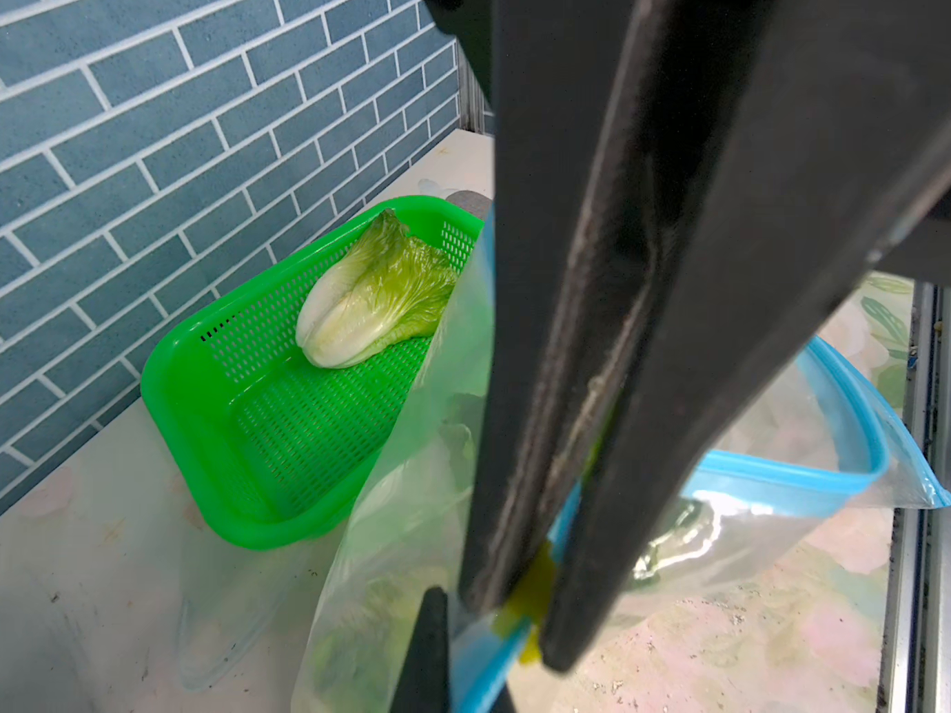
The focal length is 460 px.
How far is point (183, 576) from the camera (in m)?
0.41
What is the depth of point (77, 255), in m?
0.44
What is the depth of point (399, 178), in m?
0.78
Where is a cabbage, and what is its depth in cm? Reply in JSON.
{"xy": [375, 304], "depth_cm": 48.3}
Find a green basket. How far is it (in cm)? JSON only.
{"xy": [273, 430], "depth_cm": 48.8}
